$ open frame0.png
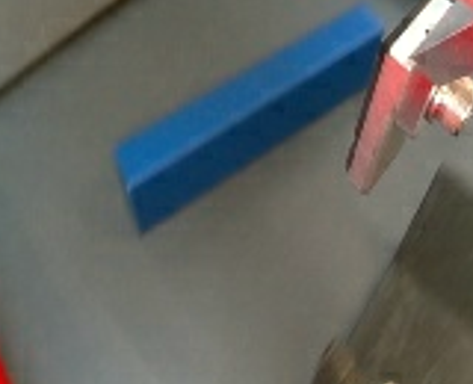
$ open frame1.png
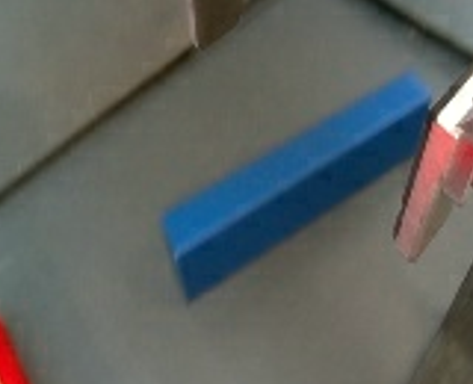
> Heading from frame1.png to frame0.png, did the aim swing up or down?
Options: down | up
down
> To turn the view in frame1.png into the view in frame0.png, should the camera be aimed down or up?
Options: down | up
down
